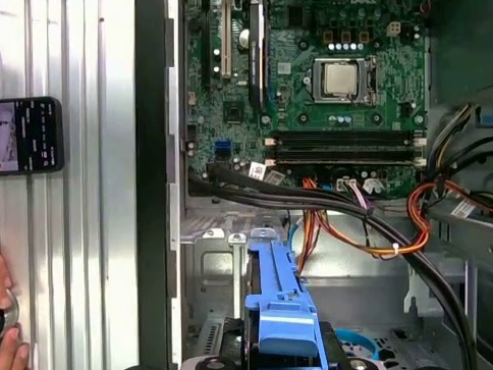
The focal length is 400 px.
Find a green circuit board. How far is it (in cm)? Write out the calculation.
Location: (334, 19)
Endpoints: (186, 67), (424, 63)
Size in pixels = √((424 − 186)² + (67 − 63)²) = 238 px
Physical size ≈ 24.3 cm
Distance from the camera = focal length × physical size ÷ size in pixels = 400 × 24.3 ÷ 238 = 40.8 cm
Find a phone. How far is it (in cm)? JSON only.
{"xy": [11, 137], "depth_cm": 41.9}
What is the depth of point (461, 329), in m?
0.30
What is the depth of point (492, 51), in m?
0.30
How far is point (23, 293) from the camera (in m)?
0.44
